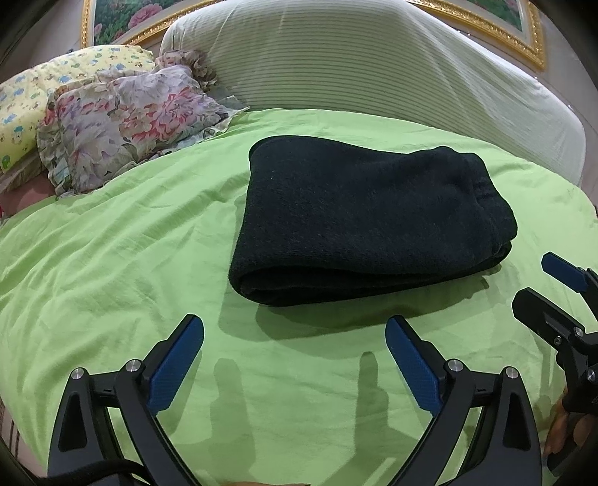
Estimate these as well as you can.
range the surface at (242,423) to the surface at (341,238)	127 millimeters
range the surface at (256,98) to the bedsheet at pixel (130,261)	528 millimeters
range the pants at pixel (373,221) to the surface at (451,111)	540 millimeters
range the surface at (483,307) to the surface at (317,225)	176 millimeters
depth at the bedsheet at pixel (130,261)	194 millimeters
